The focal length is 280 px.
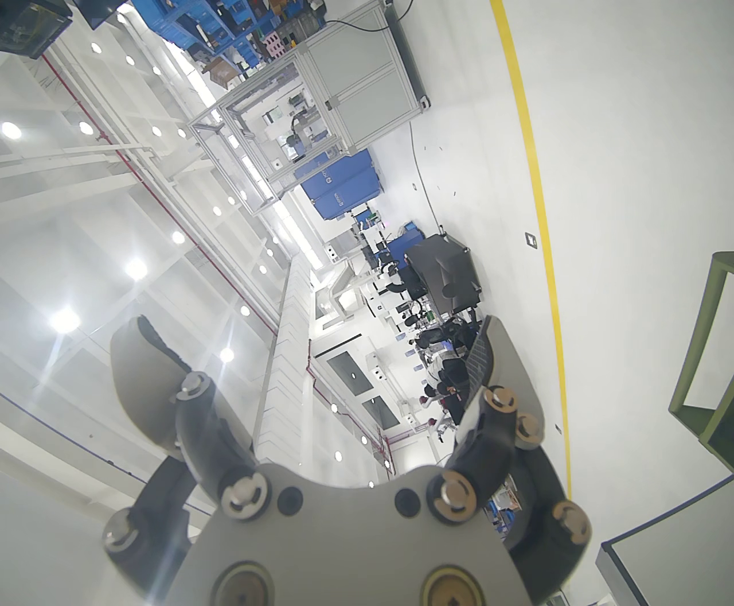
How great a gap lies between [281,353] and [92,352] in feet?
11.91

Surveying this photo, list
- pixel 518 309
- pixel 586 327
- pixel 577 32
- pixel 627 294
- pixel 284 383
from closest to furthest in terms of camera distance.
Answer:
pixel 577 32
pixel 627 294
pixel 586 327
pixel 518 309
pixel 284 383

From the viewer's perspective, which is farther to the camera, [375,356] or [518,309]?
[375,356]

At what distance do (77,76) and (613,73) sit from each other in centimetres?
794.0

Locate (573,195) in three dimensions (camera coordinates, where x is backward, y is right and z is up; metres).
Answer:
(-1.222, 1.050, 0.523)

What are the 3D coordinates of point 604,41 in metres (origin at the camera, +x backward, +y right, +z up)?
(-0.769, 0.841, 0.883)

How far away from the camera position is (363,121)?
2187 millimetres

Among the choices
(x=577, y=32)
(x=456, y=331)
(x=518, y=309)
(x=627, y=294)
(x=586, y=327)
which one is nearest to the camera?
(x=577, y=32)

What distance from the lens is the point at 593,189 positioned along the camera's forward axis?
1.11 metres

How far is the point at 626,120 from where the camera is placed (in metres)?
0.84

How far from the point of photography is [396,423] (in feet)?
29.77

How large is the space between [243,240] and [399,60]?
6.93 metres

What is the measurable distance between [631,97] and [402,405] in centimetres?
885.1

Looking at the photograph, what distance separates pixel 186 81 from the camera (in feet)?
22.23

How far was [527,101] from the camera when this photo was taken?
1216 mm

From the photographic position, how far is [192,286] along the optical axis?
18.217 feet

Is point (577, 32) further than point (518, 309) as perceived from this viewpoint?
No

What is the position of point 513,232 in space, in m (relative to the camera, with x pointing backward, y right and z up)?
(-1.945, 1.184, 0.540)

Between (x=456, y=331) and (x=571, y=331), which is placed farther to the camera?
(x=456, y=331)

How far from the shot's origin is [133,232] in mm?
4734

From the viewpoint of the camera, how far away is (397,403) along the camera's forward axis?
28.590 feet

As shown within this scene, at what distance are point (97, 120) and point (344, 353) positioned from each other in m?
7.72

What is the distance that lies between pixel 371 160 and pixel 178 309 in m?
4.53
